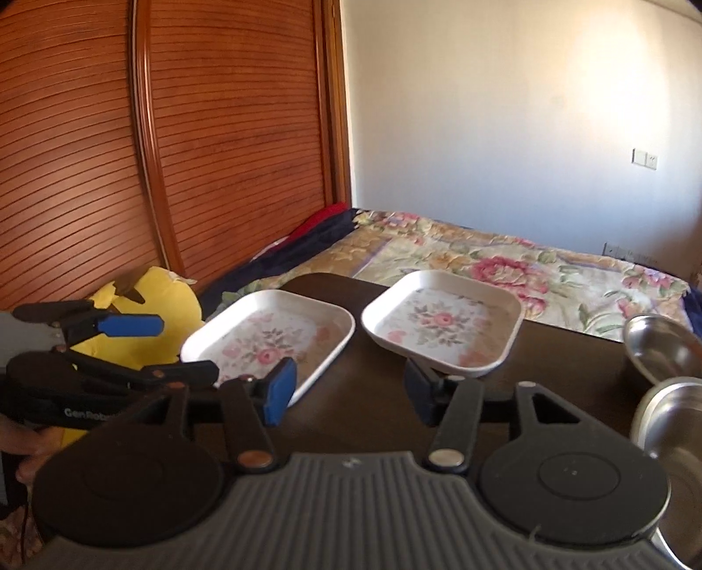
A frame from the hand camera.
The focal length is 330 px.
Question: I'm trying to tell which is farther from the camera, point column 578, row 203 or point column 299, row 68.
Answer: point column 578, row 203

Question: Looking at this photo, what's the depth of point column 476, row 37? No need to be exact.
Answer: 1.35 metres

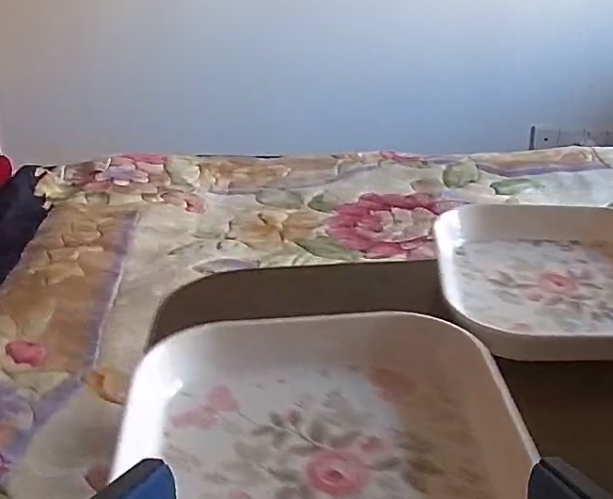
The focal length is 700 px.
Question: I'm trying to tell which is farther from the camera, point column 313, row 374 or point column 425, row 287.
Answer: point column 425, row 287

Question: Looking at this photo, what's the depth of point column 377, row 47? No need to be exact.
Answer: 1.97 metres

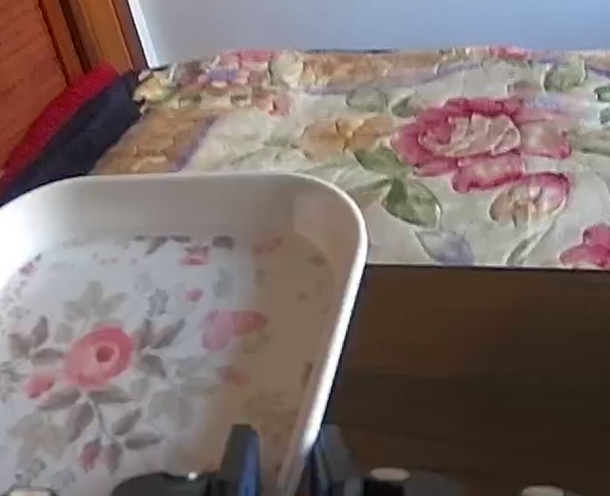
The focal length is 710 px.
Question: I'm trying to tell which is farther from the camera, point column 503, row 206 or point column 491, row 310.
Answer: point column 503, row 206

Question: Looking at this photo, what's the depth of point column 384, row 181? No need to be exact.
Answer: 0.94 metres

